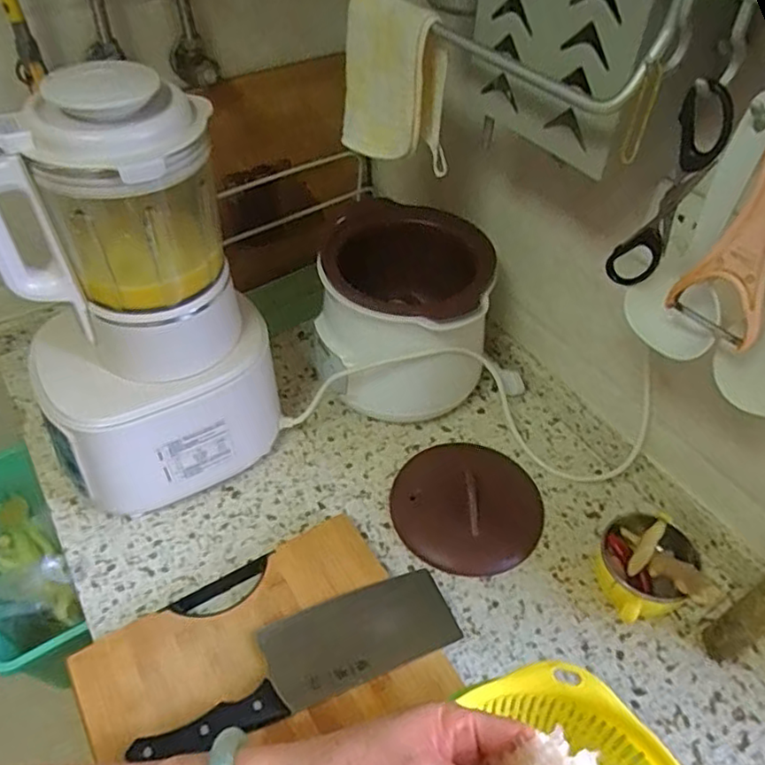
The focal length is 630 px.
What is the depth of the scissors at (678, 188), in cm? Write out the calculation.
Edges: (722, 84), (623, 287)
Actual span across the line of sight ≈ 15.4 cm
Span in pixels = √((722 − 623)² + (287 − 84)²) = 226 px
Depth = focal length × actual span ÷ span in pixels = 630 × 15.4 ÷ 226 = 42.9 cm
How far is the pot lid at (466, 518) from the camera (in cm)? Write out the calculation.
Edges: (389, 509), (544, 509)
Actual span across the line of sight ≈ 17.4 cm
Span in pixels = 544 − 389 = 155 px
Depth = focal length × actual span ÷ span in pixels = 630 × 17.4 ÷ 155 = 70.7 cm
